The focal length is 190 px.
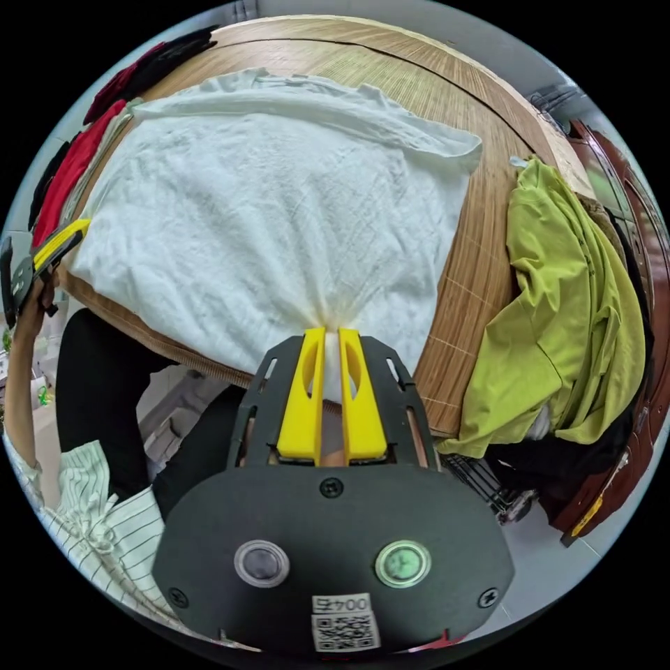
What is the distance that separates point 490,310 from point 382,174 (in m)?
0.216

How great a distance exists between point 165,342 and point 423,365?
0.295 metres

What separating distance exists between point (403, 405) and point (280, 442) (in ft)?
0.160

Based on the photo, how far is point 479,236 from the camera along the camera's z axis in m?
0.197

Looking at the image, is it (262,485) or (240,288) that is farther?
(240,288)

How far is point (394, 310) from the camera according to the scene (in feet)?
0.609

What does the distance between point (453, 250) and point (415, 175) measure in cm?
10.1

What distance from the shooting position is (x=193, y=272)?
15.8 cm

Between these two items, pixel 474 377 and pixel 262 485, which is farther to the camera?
pixel 474 377

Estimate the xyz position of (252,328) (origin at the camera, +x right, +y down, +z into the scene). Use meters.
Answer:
(-0.076, -0.013, 0.170)

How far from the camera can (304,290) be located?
0.169m

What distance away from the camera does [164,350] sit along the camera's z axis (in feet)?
0.551

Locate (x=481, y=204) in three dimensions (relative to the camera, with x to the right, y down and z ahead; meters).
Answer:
(0.211, -0.199, 0.190)

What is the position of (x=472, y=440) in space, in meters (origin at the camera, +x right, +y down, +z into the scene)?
(0.181, 0.129, 0.199)

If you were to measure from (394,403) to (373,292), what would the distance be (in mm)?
129

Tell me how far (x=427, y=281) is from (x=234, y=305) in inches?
7.63

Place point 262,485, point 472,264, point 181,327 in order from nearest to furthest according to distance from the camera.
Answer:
point 262,485 < point 181,327 < point 472,264

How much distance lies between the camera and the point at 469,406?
212 millimetres

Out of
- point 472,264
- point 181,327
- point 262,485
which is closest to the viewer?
point 262,485

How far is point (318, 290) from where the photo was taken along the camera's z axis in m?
0.169

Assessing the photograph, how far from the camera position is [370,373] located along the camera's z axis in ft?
0.288

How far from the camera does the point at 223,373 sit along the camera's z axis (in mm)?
182

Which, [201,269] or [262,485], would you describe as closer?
[262,485]
